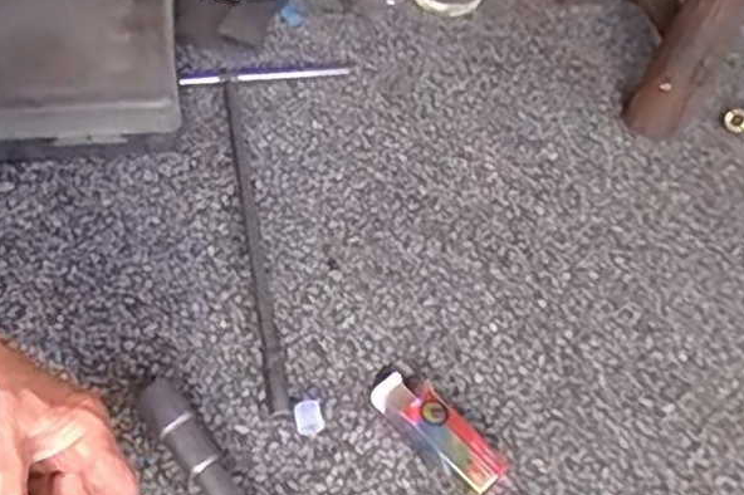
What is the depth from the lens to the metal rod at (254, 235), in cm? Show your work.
Edges: (231, 83), (281, 416)
True span across the line of sight ≈ 23.1 cm
Span in the image = √((281 - 231)² + (416 - 83)²) = 337 px
Focal length ≈ 850 px
Depth = focal length · true span / span in the image = 850 · 23.1 / 337 = 58.3 cm
